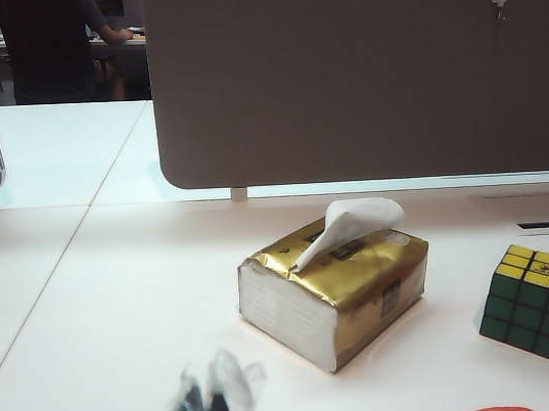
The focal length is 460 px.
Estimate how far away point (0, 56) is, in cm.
353.3
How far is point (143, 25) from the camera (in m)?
0.523
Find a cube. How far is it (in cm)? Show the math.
Pixel: (529, 302)
Endpoints: (520, 348), (544, 252)
Size in pixels = √((544 − 520)² + (348 − 252)²) = 99 px
Physical size ≈ 7.8 cm
Distance = focal length × physical size / size in pixels = 460 × 7.8 / 99 = 36.2 cm
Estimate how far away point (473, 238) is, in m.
0.519
